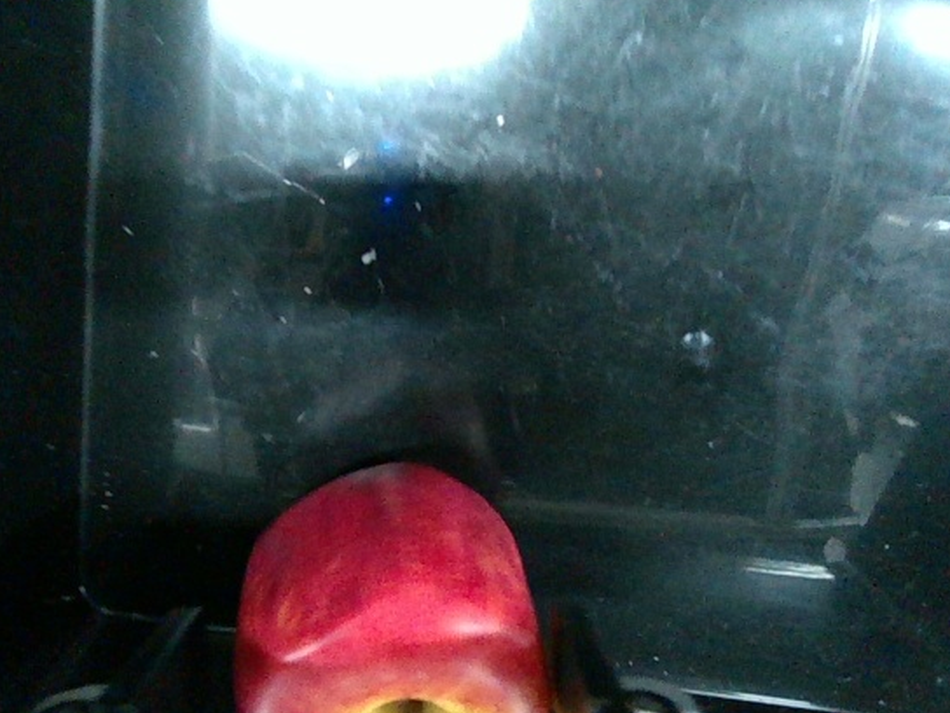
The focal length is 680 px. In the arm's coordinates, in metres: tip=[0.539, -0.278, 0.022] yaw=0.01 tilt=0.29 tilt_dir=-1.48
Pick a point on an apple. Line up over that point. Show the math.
Apple: pixel (390, 628)
Going straight down, the gripper lands at: (380, 628)
Error right in the picture ≈ 0.004 m
Error up in the picture ≈ 0.029 m
Picture right, in the arm's axes = (cos(yaw), sin(yaw)) = (cos(0.01), sin(0.01)) = (1.000, 0.010)
Picture up, in the arm's axes = (-sin(yaw), cos(yaw)) = (-0.010, 1.000)
Move = error right × picture right + error up × picture up = 0.004 × (1.000, 0.010) + 0.029 × (-0.010, 1.000) = (0.004, 0.029) m
Target = tip + move = (0.539, -0.278) + (0.004, 0.029) = (0.543, -0.249) m
Length of the move = √(0.004² + 0.029²) = 0.029 m
Lined up before the move (within 0.02 m)? 0.029 ≥ 0.02, so no
